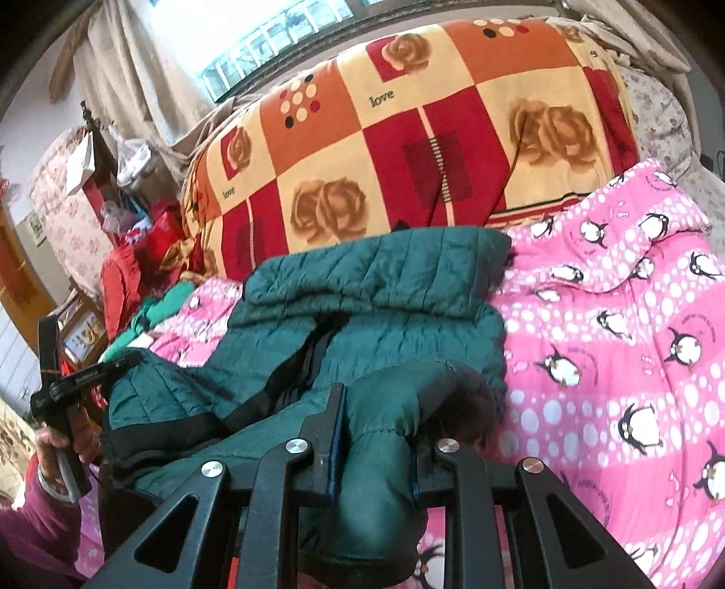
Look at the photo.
In this picture, how far from the camera is the spot at pixel (240, 481) in centimetres? Number only. -> 6.5
In this picture, how far from the camera is the spot at pixel (260, 328) in centimetres? Number only. -> 44.3
In this picture, how far from the camera is the spot at pixel (495, 291) in centimetres? Number only. -> 36.5
In this picture, how far from the camera is the spot at pixel (137, 344) in centimetres? Number only. -> 58.2
